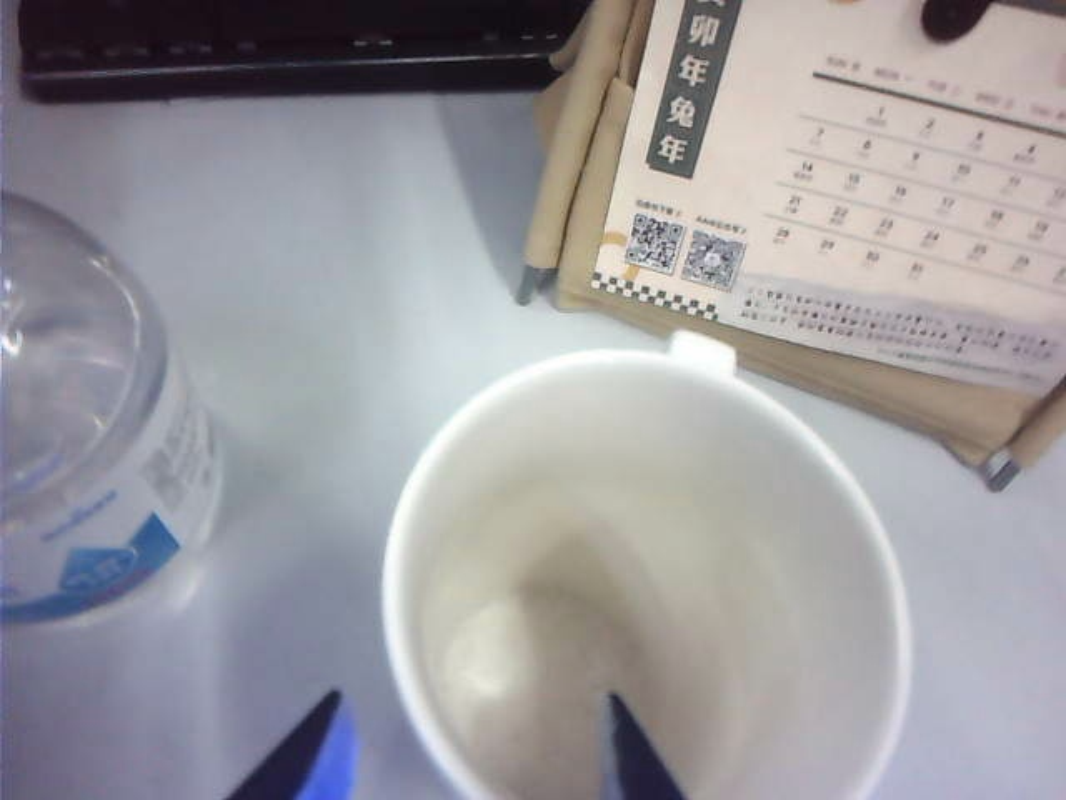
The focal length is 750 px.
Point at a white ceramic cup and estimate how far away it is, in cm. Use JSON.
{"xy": [668, 550], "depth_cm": 18.3}
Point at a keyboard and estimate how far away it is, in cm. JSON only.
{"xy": [283, 50], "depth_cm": 31.5}
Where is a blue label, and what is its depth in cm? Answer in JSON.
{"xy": [100, 569], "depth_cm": 19.2}
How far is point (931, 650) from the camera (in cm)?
24.5
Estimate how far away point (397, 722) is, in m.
0.212
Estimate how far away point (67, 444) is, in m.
0.163
